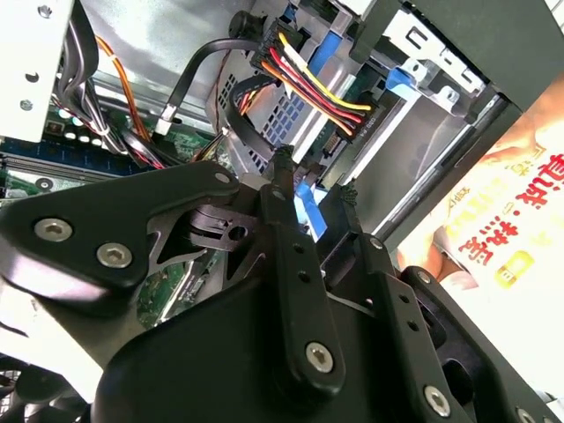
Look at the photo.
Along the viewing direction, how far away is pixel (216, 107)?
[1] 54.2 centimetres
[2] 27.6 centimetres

2

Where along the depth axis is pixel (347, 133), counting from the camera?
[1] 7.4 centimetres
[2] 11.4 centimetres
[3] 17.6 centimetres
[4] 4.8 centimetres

3

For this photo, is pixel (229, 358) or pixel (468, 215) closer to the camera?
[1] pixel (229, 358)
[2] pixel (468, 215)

1

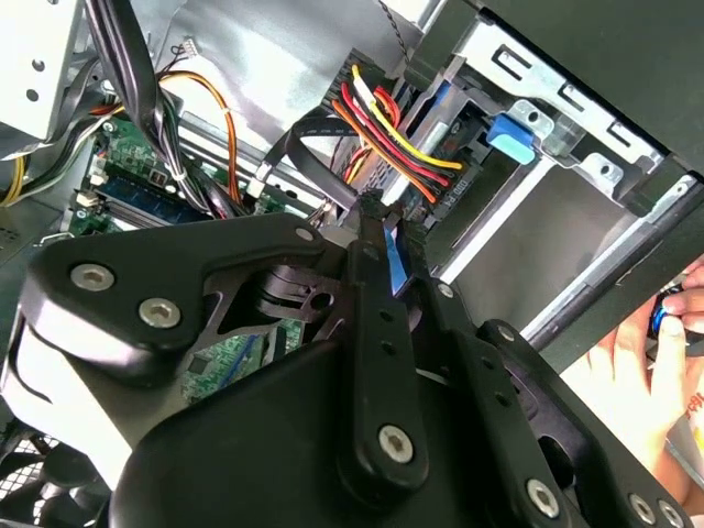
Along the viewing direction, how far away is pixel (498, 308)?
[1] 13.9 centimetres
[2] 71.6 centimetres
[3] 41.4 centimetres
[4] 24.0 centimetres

4

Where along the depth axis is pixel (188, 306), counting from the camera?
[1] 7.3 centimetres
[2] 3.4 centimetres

1

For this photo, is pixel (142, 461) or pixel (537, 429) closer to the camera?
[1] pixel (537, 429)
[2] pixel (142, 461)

2

